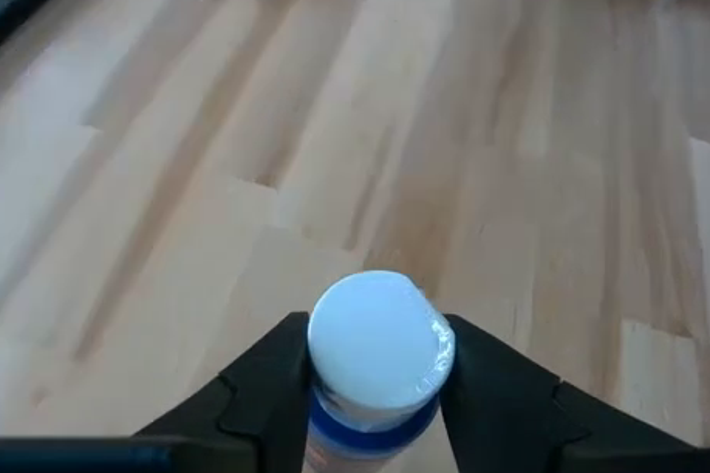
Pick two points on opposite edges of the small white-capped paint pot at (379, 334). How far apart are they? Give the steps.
Real size ~ 2.2 cm
Opposite edges: (317, 375), (445, 376)
Size in the image = sqrt((445 - 317)**2 + (376 - 375)**2) = 128 px
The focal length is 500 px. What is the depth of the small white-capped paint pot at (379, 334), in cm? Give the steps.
Depth = focal length * real size / size in the image = 500 * 2.2 / 128 = 8.6 cm
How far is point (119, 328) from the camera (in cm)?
21.1
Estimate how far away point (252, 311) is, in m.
0.221
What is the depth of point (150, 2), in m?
0.325
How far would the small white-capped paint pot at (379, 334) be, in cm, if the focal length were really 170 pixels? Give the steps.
Depth = focal length * real size / size in the image = 170 * 2.2 / 128 = 2.9 cm
